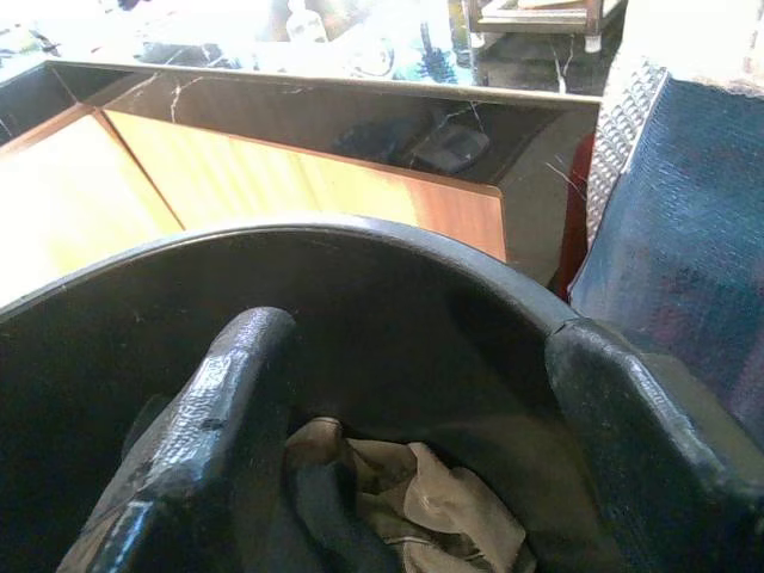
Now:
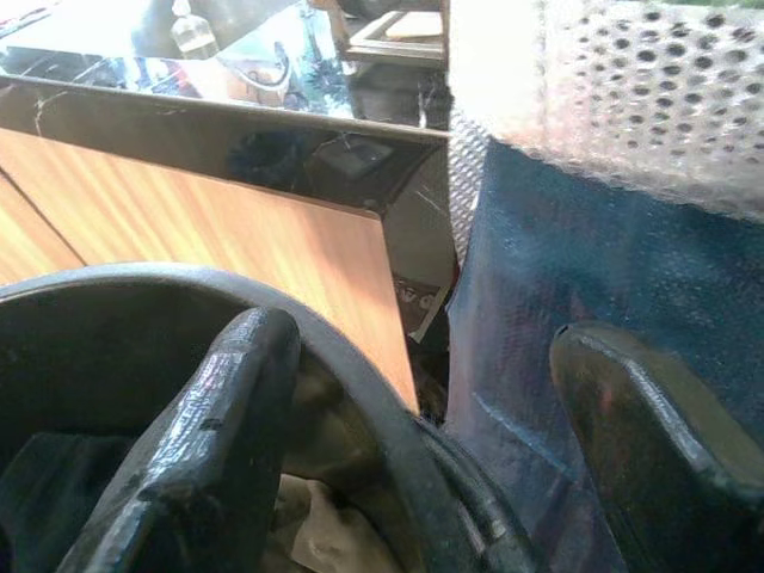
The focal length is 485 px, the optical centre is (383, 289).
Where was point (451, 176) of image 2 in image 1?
[599, 138]
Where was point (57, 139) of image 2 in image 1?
[189, 124]
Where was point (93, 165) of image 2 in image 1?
[217, 147]
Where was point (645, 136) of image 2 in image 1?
out of view
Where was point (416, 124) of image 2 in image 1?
[555, 90]
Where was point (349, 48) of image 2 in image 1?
[480, 19]
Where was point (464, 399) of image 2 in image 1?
hidden
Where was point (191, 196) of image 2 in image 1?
[304, 175]
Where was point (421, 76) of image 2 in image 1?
[557, 45]
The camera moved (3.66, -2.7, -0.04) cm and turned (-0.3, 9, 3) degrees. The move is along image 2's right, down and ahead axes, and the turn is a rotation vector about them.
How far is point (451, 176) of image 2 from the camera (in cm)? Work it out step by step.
Match in image 1: (599, 138)
Lens distortion: small
Corrected for the turn = (599, 138) rotated by (0.3, -9, -3) degrees = (506, 135)
Shift in x = 506 - 451 = 55 px
Pixels from centre = 506 - 383 = 123 px
Depth = (focal length × move right - pixels from centre × move ahead) / shift = (485 × 3.66 - 123 × (-0.04)) / 55 = (1775.1 - (-4.92)) / 55 = 1780.02 / 55 = 32.4 cm
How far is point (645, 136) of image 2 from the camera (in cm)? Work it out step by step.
Match in image 1: out of view, so can't triangulate
Depth ≈ 15.8 cm
